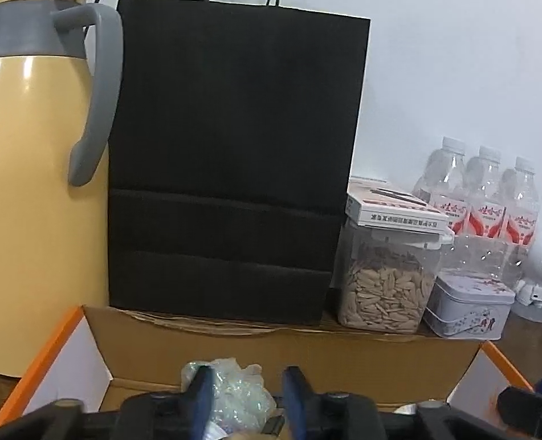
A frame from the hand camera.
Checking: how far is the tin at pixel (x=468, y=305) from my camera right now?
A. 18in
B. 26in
A.
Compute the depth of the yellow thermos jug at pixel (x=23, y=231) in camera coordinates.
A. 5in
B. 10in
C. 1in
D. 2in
B.
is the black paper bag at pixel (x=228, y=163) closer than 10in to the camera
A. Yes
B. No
B.
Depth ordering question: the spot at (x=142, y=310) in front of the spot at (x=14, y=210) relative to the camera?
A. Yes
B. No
B.
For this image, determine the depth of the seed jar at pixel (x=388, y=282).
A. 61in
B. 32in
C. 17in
C.
